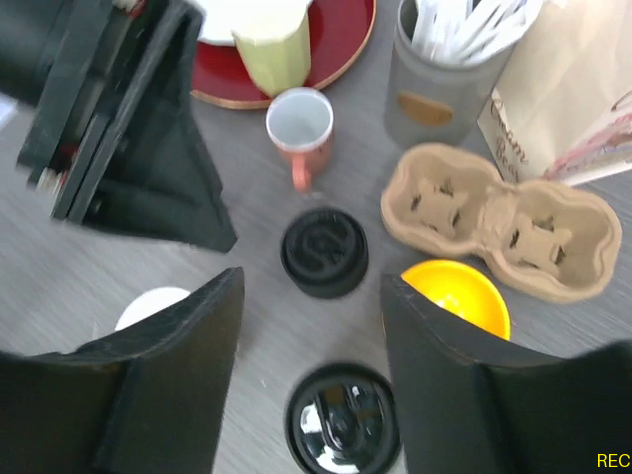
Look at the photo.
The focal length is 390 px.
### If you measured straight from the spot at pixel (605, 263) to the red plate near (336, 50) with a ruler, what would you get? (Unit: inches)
15.3 in

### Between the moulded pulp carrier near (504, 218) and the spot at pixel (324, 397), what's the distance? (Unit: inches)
9.3 in

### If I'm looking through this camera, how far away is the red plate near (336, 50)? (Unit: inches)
19.7 in

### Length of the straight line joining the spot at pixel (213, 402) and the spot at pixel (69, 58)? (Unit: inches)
5.0 in

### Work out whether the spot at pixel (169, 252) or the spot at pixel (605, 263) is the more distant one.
the spot at pixel (169, 252)

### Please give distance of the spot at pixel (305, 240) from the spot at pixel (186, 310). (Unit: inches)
11.5 in

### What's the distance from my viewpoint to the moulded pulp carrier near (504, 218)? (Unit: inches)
14.5 in

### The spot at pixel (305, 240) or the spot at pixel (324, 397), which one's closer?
the spot at pixel (324, 397)

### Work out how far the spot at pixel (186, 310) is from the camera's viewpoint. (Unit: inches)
4.0 in

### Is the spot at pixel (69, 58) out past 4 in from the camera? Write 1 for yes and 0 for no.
1

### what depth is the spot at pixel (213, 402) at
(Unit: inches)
4.3 in

